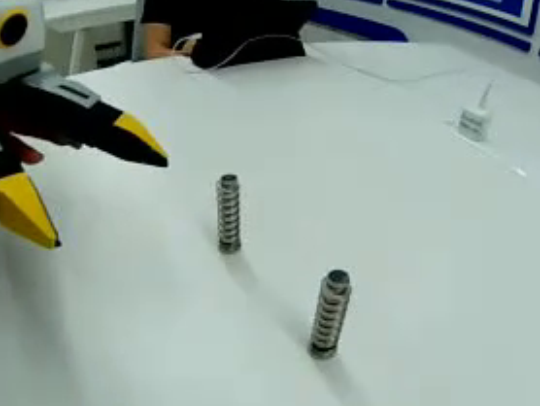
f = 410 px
The depth of the spot at column 119, row 272 is 26.7 centimetres.
The depth of the spot at column 373, row 350 is 22.1 centimetres.
The depth of the spot at column 478, row 206 is 35.5 centimetres.
